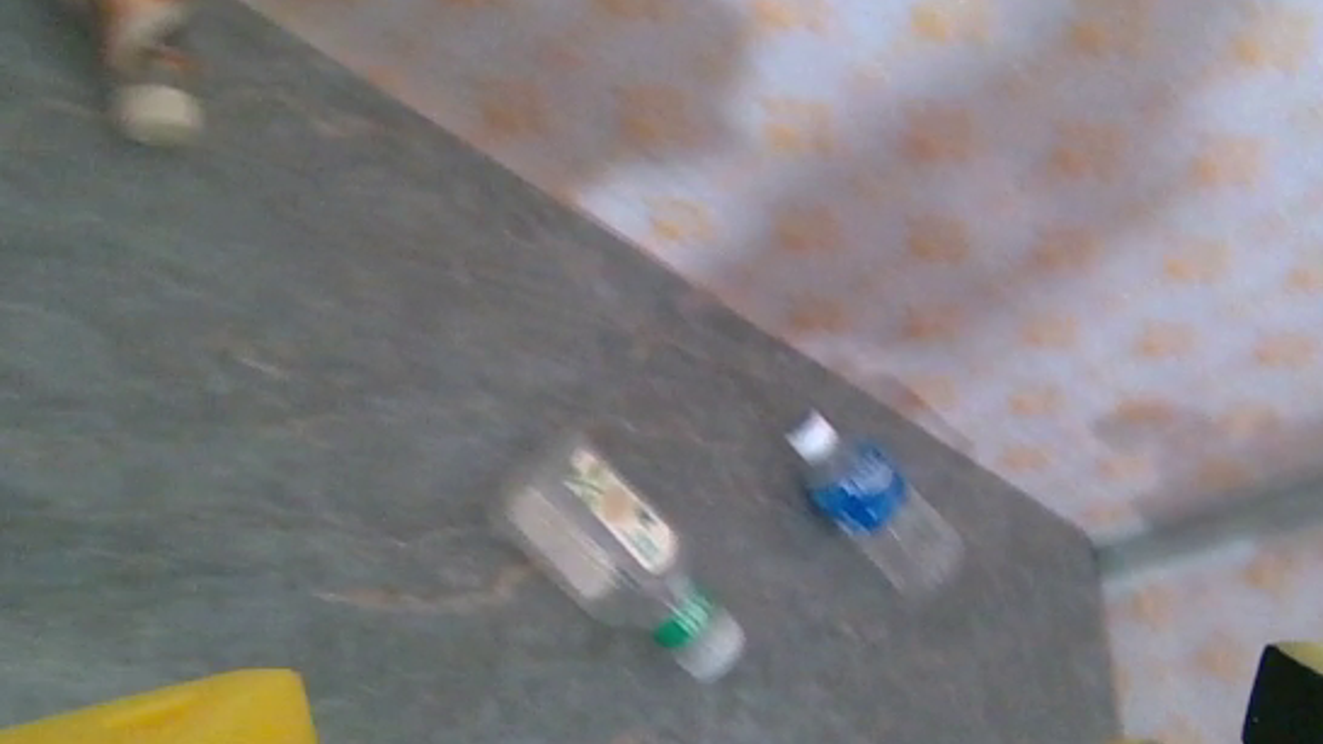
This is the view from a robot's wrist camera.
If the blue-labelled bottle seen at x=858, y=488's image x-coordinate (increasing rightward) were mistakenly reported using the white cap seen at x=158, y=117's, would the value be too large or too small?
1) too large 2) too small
2
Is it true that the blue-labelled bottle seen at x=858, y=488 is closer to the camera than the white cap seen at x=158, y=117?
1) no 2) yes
1
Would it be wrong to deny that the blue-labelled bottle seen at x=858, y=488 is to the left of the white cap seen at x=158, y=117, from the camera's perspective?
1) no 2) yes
1
